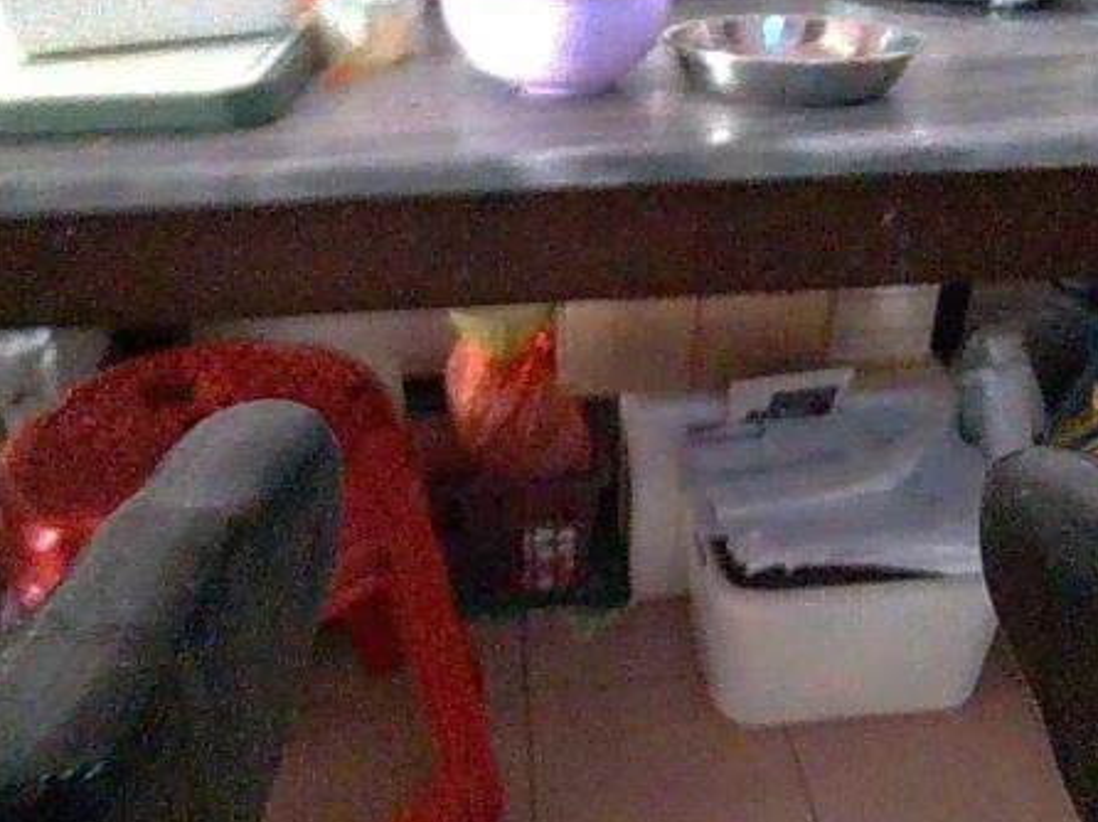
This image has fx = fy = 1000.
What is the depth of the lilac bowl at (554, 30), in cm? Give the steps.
True span ≈ 11.8 cm
Endpoints: (450, 35), (664, 25)
Apparent span = √((664 − 450)² + (35 − 25)²) = 214 px
Depth = focal length × true span ÷ apparent span = 1000 × 11.8 ÷ 214 = 55.1 cm
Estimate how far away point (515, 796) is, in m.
0.980
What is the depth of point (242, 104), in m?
0.509
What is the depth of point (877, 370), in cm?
109.5
